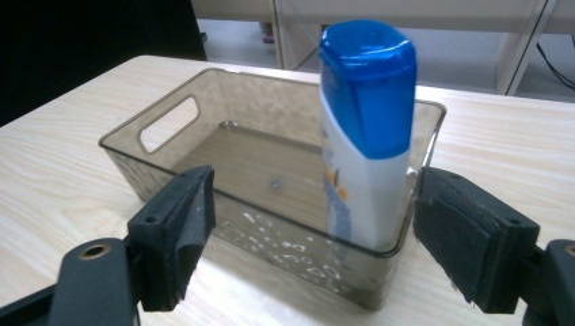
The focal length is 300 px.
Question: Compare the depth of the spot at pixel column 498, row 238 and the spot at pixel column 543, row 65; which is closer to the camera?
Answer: the spot at pixel column 498, row 238

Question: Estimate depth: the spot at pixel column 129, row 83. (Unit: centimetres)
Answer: 53.1 cm

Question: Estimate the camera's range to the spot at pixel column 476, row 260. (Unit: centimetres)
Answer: 7.1 cm

